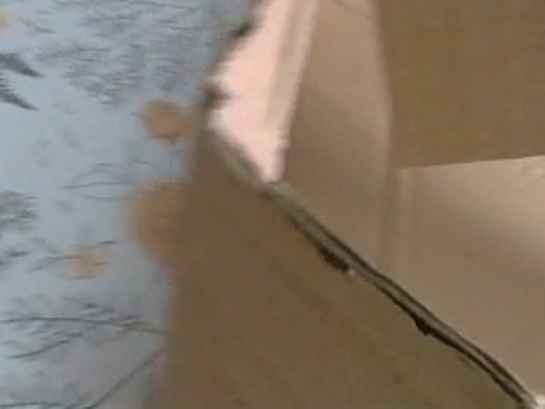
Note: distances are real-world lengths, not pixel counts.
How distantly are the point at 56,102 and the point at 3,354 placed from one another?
11.2 cm

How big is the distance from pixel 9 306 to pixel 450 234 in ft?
0.58

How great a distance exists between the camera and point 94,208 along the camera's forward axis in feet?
0.91

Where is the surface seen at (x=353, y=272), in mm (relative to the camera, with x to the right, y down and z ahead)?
(8, 7, 86)

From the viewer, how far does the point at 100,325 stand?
0.808 feet

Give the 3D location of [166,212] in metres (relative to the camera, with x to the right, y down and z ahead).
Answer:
(-0.038, 0.003, 0.290)

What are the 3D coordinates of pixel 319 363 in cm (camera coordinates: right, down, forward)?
(0.5, 1.8, 9.5)

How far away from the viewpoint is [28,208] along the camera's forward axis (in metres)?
0.27

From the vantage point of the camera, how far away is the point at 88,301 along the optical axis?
0.25 meters

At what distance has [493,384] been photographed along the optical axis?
7.9cm

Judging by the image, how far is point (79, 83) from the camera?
318 mm

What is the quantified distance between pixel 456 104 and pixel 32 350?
146mm

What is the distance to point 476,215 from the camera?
34.7 cm

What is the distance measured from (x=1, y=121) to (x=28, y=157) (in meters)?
0.02

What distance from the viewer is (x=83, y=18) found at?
347 millimetres

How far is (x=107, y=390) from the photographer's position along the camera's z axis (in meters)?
0.23
